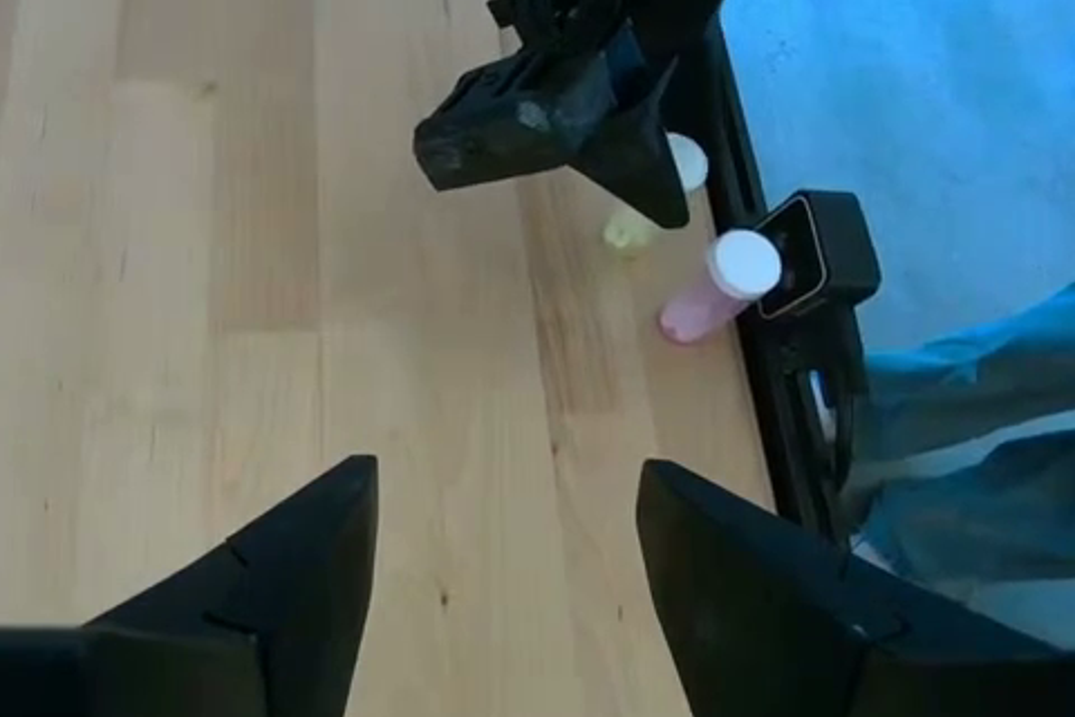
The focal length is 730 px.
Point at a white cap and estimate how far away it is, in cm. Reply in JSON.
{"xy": [744, 263], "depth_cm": 27.4}
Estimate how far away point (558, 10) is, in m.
0.231
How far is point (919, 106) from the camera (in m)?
1.544
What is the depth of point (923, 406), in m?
1.072
